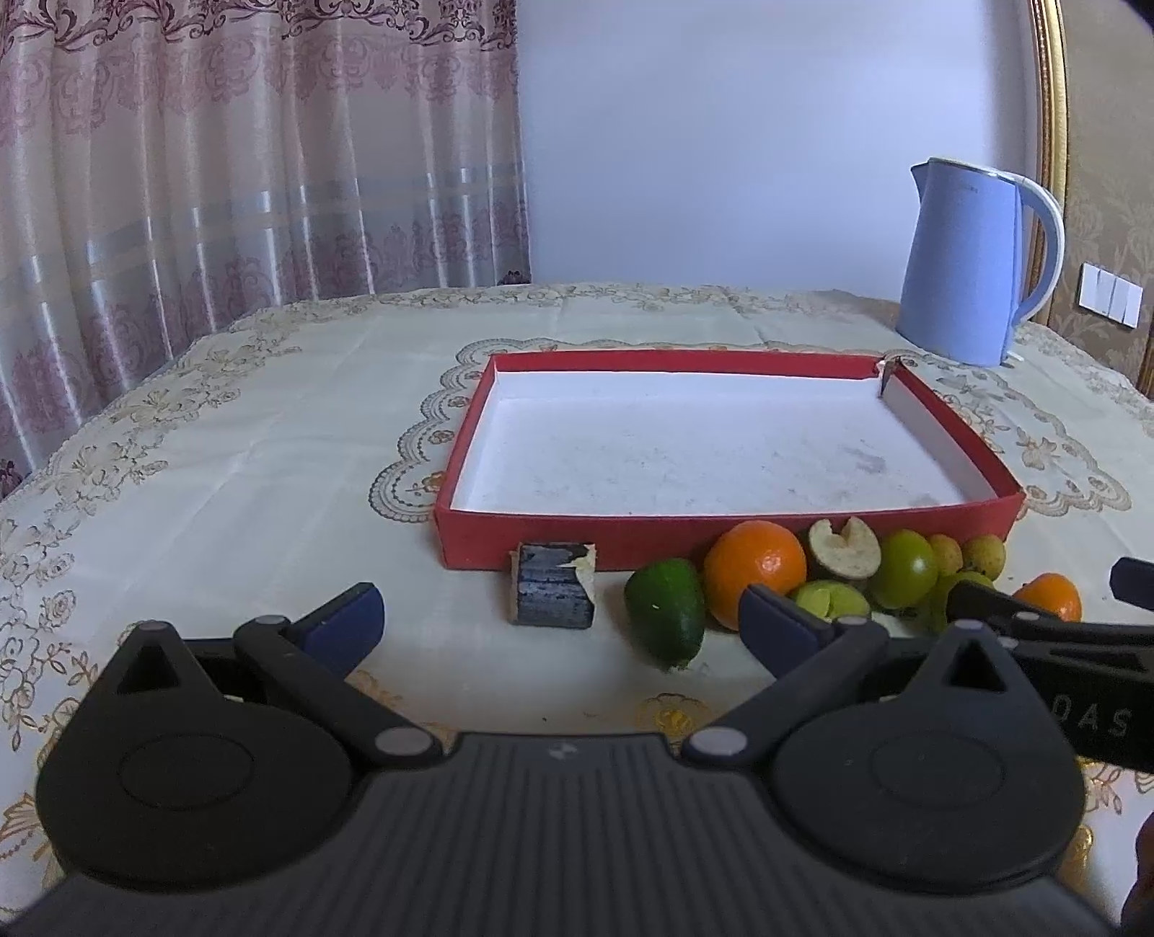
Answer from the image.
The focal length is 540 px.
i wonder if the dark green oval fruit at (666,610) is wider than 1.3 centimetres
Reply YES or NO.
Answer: YES
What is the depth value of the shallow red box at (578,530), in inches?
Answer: Close to 8.8 inches.
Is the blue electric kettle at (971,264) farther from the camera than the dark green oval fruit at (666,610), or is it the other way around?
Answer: The blue electric kettle lies farther out.
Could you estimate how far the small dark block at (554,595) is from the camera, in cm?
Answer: Around 19.6 centimetres.
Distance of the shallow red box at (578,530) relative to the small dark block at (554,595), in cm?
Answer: About 3.5 centimetres apart.
